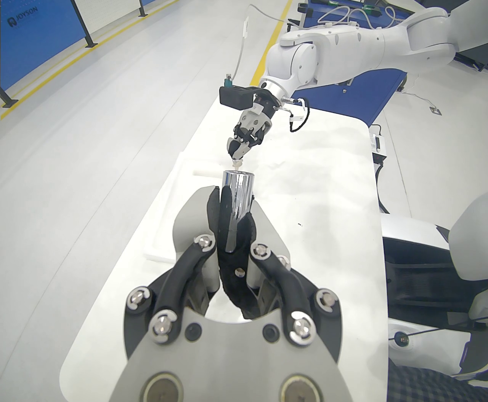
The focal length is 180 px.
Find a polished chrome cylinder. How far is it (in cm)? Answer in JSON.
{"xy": [238, 183], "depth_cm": 11.7}
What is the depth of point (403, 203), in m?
1.22
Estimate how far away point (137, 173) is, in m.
1.31
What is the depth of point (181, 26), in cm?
277.1
